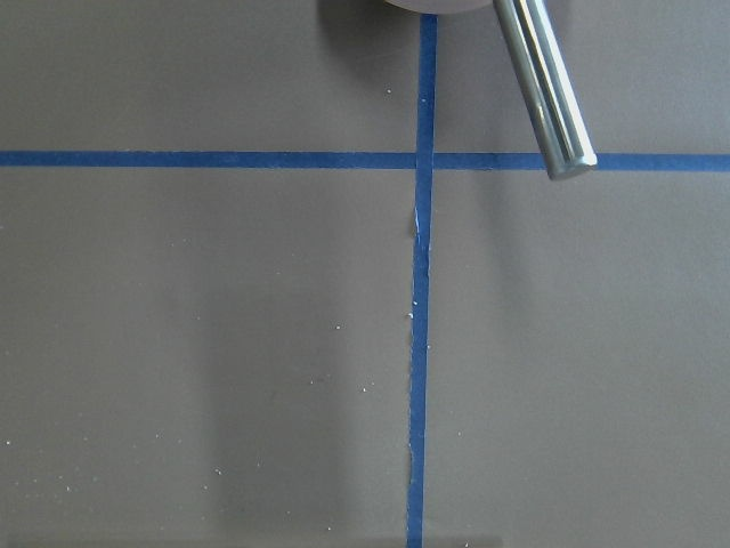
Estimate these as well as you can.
What's the camera's distance to point column 246, row 67 in mm?
326

need distance point column 17, row 349 to point column 470, row 317
Report lengths in mm.
298

Tell me the distance between the camera and point column 63, row 248. Report lengths in mm.
342

How much distance separates the camera from point column 616, row 146 in mm?
314

Tell me the distance between the camera and point column 470, row 317. Report lengths in mm.
327

Checking: how far is point column 137, row 371 from my camera right now in mm?
345

Compute the depth of point column 17, row 349 in camera coordinates. Report lengths in mm.
349

